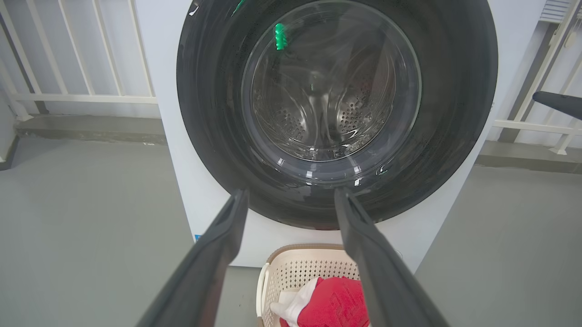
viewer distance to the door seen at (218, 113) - 388 mm
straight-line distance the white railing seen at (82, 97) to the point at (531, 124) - 2707 mm
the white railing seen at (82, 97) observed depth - 1265 mm
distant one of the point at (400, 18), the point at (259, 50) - The point at (259, 50)
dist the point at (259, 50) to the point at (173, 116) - 206 mm
